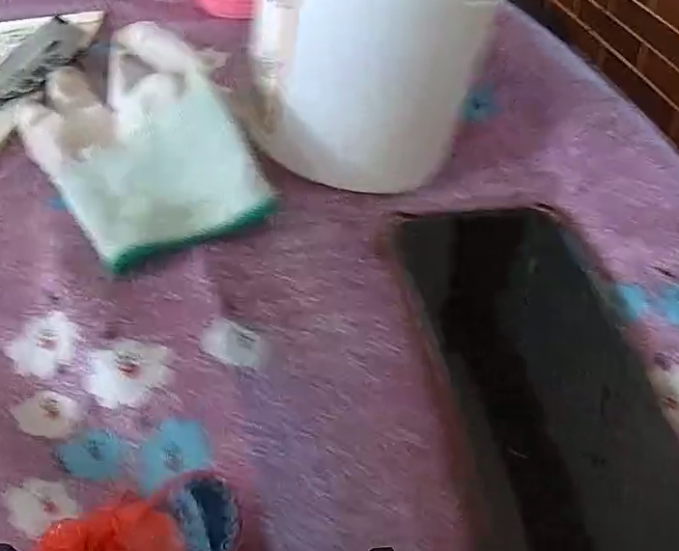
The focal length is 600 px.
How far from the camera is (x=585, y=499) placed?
0.149m

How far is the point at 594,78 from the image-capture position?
250mm

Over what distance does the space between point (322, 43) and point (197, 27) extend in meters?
0.179

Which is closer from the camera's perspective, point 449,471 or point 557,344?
point 449,471

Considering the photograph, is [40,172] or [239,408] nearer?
[239,408]

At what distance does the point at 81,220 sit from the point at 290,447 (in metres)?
0.115

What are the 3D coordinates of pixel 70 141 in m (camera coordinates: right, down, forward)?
(-0.107, -0.060, 0.225)

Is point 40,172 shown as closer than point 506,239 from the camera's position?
No

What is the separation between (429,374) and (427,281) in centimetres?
3.2

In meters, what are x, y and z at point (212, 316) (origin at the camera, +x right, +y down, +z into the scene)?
(-0.039, 0.013, 0.180)

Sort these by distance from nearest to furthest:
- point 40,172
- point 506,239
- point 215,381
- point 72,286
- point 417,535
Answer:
point 417,535, point 215,381, point 72,286, point 506,239, point 40,172

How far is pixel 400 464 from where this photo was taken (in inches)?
6.31

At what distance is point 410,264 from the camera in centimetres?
19.9

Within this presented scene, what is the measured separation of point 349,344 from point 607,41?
36.49 inches

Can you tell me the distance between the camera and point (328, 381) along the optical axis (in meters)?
0.176

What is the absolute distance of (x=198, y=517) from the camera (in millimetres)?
115

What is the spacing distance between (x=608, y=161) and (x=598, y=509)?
0.140 meters

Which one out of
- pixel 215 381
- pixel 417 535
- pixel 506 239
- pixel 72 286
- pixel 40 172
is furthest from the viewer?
pixel 40 172

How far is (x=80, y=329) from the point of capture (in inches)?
7.01

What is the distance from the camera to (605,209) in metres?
0.220

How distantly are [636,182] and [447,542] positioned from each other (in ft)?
0.525

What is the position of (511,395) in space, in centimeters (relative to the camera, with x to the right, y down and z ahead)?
(5.2, 3.3, 16.9)

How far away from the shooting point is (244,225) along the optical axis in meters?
0.210
